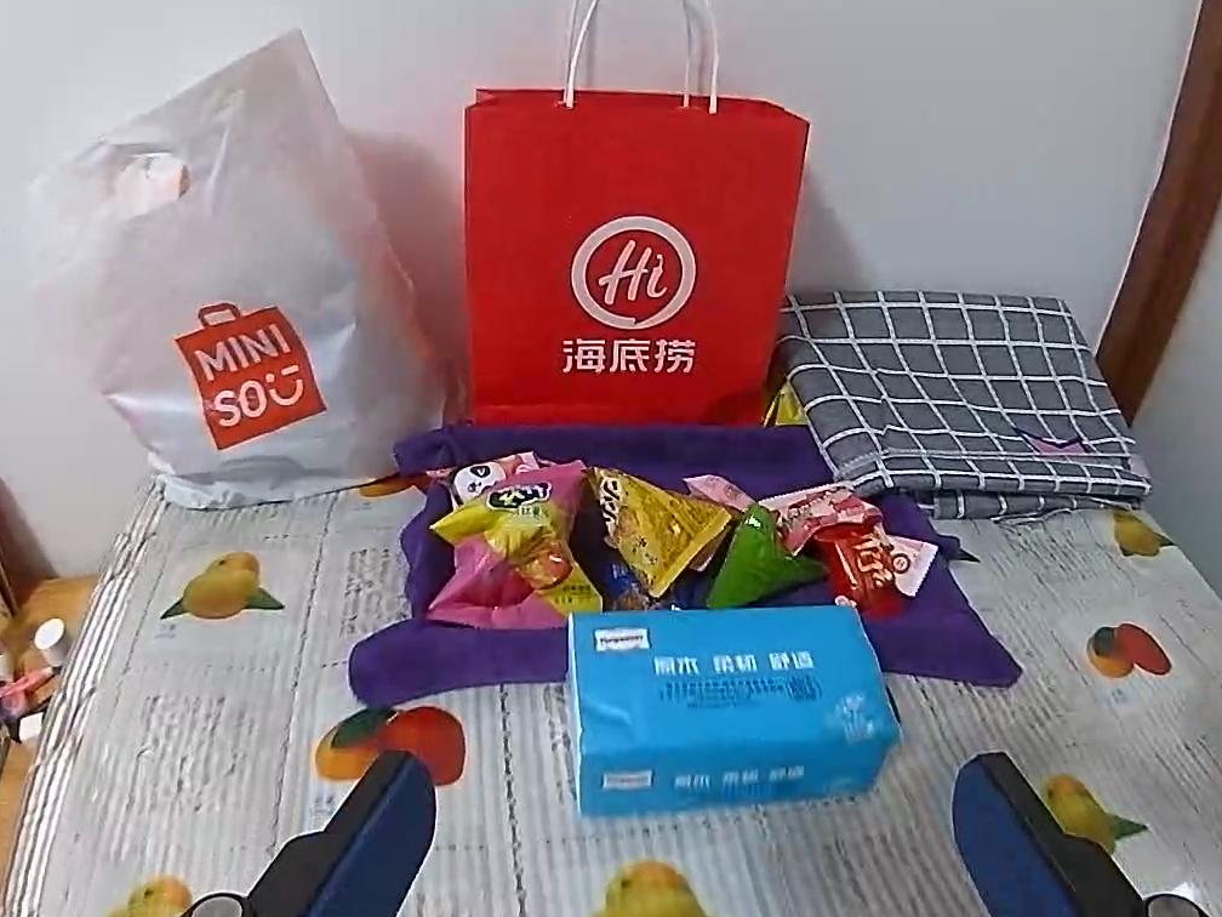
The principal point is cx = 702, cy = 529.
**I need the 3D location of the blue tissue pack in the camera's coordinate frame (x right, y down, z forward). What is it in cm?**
(0.0, 6.7, 33.6)

